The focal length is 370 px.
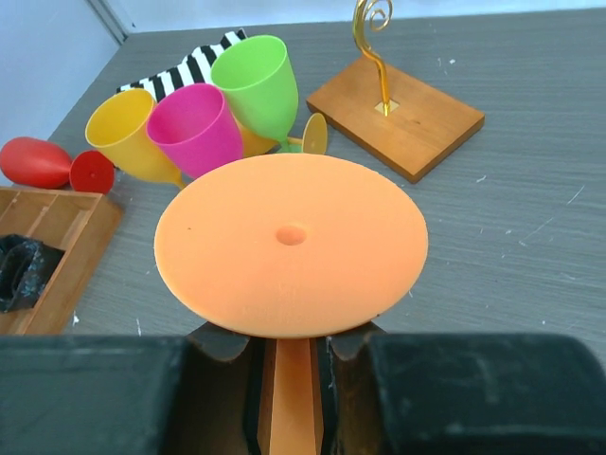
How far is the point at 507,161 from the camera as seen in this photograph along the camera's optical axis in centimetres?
42.6

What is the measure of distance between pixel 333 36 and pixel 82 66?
0.56 meters

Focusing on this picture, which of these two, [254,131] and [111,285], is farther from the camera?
[111,285]

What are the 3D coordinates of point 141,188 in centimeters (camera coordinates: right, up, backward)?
(-24.2, 6.7, -57.5)

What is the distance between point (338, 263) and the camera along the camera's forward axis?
9.3 cm

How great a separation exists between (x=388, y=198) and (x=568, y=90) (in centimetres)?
48.3

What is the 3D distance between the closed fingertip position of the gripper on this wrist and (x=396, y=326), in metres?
0.25

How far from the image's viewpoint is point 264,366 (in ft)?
0.29

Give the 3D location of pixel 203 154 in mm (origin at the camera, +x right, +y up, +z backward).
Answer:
(-91, 74, -358)

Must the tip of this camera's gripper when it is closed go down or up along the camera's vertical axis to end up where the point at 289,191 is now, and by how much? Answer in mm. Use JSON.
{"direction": "up", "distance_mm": 30}

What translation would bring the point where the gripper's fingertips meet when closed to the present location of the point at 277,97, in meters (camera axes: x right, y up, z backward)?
(-0.018, 0.153, -0.225)

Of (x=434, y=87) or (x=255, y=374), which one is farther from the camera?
(x=434, y=87)

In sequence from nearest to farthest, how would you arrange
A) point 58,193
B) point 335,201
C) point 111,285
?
point 335,201 → point 111,285 → point 58,193

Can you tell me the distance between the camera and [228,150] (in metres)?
0.37

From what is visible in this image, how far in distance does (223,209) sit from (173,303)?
38.0cm

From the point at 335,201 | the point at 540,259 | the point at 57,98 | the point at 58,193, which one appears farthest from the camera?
the point at 57,98

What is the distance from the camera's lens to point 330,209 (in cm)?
11.0

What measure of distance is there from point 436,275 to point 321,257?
32.3 centimetres

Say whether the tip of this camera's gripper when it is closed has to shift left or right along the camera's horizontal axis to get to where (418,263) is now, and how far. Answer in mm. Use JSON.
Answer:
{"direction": "right", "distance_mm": 32}

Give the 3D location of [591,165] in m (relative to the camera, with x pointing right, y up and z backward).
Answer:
(0.316, 0.071, -0.397)

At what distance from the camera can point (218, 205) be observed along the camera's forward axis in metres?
0.11

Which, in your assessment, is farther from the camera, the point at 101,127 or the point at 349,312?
the point at 101,127

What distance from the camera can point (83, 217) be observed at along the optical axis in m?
0.56

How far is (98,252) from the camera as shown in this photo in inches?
20.49

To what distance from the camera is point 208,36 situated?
0.74m

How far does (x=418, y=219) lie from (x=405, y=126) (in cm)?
39.6

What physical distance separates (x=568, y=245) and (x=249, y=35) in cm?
63.2
